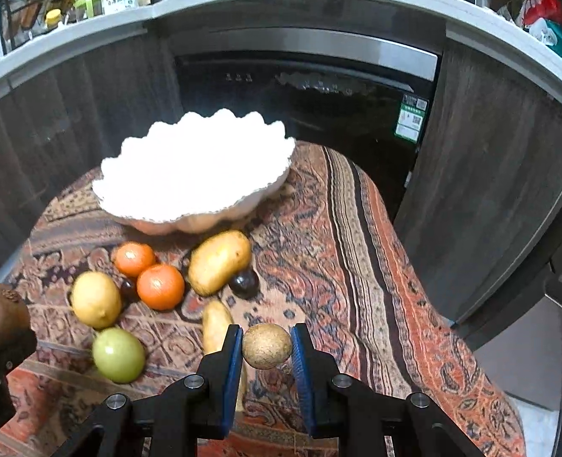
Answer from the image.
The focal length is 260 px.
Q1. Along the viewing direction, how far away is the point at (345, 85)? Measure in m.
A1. Seen from the camera, the point at (345, 85) lies at a depth of 0.424 m.

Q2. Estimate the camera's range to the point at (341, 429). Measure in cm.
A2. The point at (341, 429) appears at a camera distance of 5.5 cm.

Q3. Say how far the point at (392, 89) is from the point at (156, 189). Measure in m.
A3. Taking depth into account, the point at (392, 89) and the point at (156, 189) are 0.422 m apart.

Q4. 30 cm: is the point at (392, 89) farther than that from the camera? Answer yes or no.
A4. Yes.

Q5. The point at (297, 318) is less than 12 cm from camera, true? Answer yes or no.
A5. No.

